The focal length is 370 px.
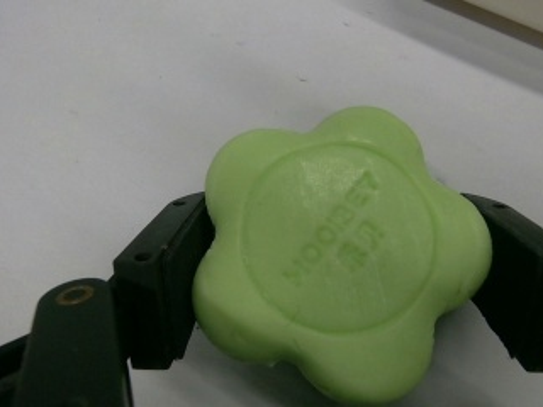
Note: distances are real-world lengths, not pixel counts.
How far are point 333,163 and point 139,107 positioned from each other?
82 millimetres

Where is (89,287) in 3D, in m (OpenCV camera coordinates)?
(-0.033, 0.015, 0.069)

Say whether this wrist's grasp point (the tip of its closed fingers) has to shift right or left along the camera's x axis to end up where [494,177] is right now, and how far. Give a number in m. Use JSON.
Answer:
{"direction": "right", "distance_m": 0.051}

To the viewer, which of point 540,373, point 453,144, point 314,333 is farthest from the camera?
point 453,144

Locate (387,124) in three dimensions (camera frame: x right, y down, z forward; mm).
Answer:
(24, -16, 73)

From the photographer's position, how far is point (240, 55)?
12.7cm

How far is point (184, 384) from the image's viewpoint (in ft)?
0.327

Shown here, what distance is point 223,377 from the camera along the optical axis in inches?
3.91

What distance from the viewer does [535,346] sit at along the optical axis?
0.066 meters

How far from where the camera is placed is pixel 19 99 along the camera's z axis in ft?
0.421

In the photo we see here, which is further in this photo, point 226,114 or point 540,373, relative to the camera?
point 226,114

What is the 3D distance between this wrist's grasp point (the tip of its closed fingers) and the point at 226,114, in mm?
50

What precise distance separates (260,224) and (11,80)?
11.5 centimetres

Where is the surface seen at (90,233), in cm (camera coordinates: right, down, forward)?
(-5.3, 0.9, 11.3)

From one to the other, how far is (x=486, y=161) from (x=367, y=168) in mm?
66

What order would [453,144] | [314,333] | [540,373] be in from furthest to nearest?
[453,144] → [540,373] → [314,333]

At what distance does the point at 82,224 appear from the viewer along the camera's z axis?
0.114m

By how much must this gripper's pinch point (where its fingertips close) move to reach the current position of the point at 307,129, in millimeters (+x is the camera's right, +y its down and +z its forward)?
(-6, -32, 6)

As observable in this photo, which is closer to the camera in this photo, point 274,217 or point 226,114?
point 274,217

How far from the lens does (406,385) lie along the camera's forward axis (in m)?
0.061

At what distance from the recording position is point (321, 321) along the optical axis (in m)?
0.064

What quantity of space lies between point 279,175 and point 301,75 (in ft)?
0.219

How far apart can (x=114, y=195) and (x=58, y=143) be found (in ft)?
0.089

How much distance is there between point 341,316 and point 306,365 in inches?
0.42

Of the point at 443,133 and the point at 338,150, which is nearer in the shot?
the point at 338,150

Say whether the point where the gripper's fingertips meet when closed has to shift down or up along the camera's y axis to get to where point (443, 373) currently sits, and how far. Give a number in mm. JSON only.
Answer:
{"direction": "down", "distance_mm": 37}

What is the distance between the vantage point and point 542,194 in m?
0.105
